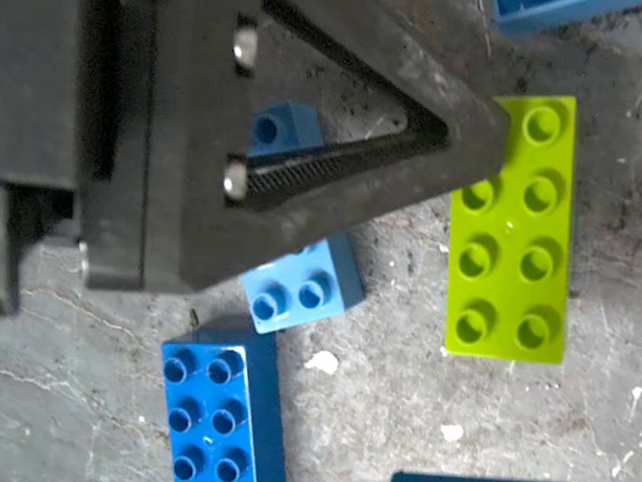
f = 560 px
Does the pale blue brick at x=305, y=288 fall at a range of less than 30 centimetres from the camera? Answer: yes
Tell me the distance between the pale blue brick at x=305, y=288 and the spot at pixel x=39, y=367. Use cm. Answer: 12.9 centimetres
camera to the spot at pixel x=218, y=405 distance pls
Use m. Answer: I'd estimate 0.203 metres.
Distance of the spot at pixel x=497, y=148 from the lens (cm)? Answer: Its depth is about 13.1 centimetres.
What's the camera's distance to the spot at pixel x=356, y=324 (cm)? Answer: Close to 20.1 centimetres.
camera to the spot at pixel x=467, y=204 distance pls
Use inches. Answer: The depth is 5.6 inches.
